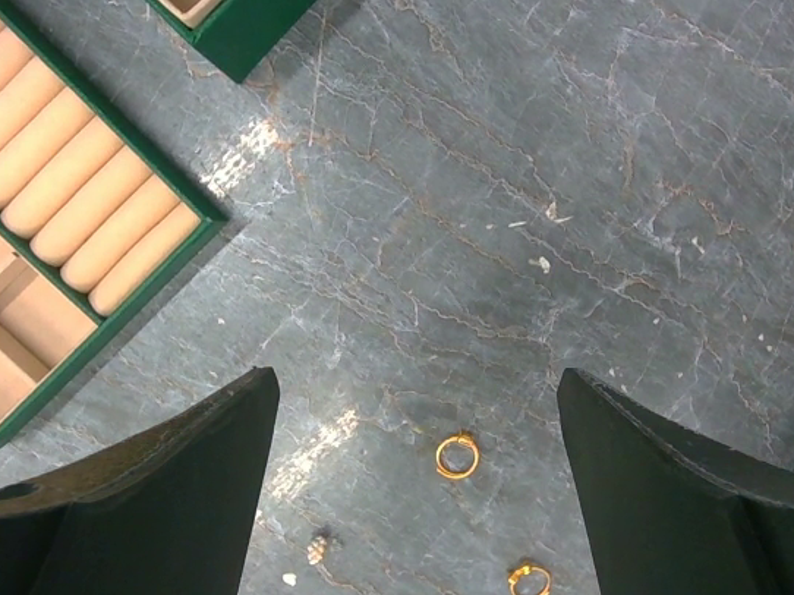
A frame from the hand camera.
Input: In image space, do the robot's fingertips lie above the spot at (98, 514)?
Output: Yes
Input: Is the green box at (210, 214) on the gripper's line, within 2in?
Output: No
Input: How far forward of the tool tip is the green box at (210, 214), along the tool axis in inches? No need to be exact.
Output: 4
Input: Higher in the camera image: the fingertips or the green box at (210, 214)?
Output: The green box at (210, 214)
